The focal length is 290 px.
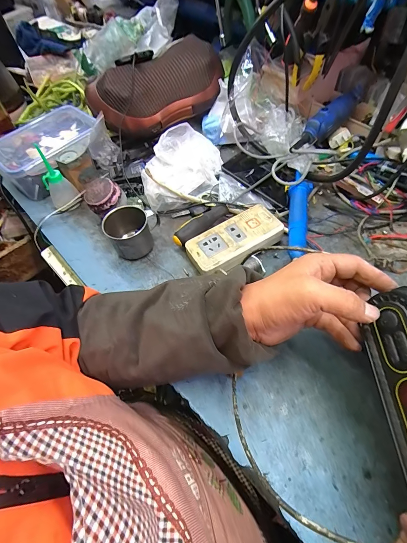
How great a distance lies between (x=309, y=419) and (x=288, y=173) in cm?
44.2

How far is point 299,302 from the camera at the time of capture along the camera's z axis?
0.814 feet

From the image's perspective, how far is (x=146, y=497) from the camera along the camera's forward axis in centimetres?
20.9

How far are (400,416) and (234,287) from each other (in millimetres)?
174

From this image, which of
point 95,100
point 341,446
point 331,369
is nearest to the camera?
point 341,446

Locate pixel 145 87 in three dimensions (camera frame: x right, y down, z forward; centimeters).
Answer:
(-11.5, -36.2, 56.1)

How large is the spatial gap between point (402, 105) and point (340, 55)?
0.654ft

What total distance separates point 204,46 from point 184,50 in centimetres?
4.1

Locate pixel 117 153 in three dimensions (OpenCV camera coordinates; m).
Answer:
(-0.186, -0.254, 0.613)

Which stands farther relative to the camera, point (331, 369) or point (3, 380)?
point (331, 369)

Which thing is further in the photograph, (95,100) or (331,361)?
(95,100)

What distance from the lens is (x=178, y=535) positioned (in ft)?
0.63

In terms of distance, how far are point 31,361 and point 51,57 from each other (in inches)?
33.98

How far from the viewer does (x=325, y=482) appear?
0.979 ft

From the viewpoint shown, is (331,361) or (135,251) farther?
(135,251)

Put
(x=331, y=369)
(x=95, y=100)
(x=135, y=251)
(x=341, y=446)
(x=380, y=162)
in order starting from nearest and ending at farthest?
(x=341, y=446) → (x=331, y=369) → (x=135, y=251) → (x=380, y=162) → (x=95, y=100)

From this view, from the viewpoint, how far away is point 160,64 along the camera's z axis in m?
0.59

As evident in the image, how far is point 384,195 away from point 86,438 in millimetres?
563

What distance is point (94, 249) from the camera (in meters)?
0.49

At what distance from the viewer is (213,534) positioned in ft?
0.89

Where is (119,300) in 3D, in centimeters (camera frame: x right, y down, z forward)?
(-9.8, 3.4, 33.3)

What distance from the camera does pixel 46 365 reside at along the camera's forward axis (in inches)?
10.14

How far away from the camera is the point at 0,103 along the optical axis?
644mm
